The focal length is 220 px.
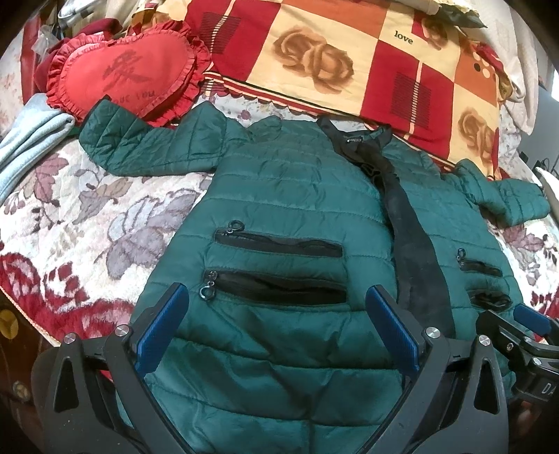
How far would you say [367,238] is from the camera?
187 mm

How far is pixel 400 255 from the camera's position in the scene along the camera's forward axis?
16.8 centimetres

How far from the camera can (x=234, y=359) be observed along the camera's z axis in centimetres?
12.2

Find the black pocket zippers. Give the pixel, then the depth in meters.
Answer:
(279, 290), 0.158 meters

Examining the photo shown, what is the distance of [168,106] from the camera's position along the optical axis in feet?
1.351

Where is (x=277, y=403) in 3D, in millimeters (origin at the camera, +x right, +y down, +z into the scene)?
(1, 107, 101)

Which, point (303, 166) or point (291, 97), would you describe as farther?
point (291, 97)

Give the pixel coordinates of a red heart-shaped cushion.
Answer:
(122,73)

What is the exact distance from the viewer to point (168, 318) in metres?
0.084

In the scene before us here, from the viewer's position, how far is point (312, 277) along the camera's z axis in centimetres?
16.4

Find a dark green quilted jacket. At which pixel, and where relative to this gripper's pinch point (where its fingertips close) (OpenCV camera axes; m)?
(286,195), offset (0.011, -0.070, 0.098)

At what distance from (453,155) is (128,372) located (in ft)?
2.245

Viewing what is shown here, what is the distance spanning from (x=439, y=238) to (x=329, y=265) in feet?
0.493

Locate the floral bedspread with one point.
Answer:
[87, 216]

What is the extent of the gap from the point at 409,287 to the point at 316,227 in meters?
0.102

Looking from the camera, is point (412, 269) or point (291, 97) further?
point (291, 97)

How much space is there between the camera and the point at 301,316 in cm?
14.2

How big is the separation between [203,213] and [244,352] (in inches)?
5.26

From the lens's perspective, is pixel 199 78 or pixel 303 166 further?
pixel 199 78

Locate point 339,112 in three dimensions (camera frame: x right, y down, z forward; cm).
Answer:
(13.9, -25.7, 41.4)

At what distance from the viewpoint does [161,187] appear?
281 mm
